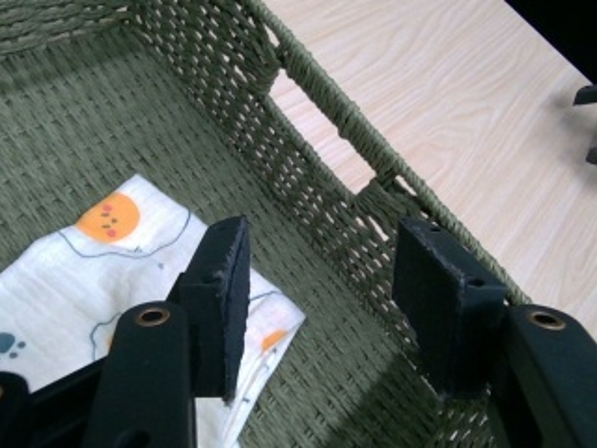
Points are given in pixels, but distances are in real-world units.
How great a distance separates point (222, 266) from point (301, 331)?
0.195 metres

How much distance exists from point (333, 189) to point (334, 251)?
51 mm

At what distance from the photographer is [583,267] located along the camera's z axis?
1.293 ft

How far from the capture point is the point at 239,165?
0.977 ft

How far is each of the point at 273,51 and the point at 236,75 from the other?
4.5 cm

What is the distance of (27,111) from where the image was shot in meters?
0.261

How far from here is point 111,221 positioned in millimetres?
237

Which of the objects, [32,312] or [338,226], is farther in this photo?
[338,226]

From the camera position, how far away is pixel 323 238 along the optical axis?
275mm

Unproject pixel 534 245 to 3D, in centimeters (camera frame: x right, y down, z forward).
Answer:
(22.1, 2.0, 38.4)

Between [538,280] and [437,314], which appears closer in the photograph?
[437,314]

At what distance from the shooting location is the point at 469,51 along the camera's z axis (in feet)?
1.607

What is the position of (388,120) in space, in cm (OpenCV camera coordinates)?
(8.5, -9.8, 38.5)

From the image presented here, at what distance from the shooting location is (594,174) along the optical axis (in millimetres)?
468

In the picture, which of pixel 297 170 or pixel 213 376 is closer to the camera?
pixel 213 376

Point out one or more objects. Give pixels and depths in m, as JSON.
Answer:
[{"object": "printed cloth", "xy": [92, 280], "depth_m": 0.223}, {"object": "woven basket", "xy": [340, 103], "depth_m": 0.200}]

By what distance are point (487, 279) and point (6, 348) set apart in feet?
0.746

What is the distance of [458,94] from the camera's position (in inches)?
17.48
